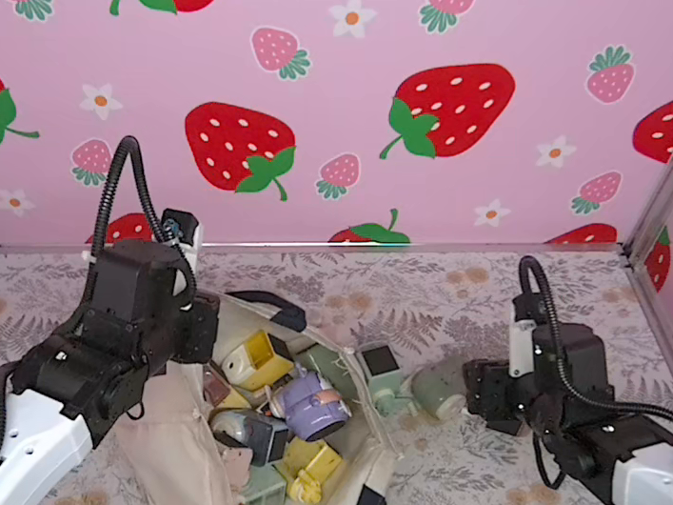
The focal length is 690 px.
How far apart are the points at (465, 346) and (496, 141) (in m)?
0.330
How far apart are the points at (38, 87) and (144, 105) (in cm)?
15.6
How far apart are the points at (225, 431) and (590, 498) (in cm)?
50.6
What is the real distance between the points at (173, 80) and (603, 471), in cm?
77.5
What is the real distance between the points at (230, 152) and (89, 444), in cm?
70.4
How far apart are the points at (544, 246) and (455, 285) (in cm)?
22.5
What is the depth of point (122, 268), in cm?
55.1
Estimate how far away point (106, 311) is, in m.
0.567
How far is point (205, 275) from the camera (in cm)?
120.5
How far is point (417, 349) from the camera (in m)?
1.105
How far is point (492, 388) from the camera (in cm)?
78.8
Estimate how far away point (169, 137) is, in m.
1.106
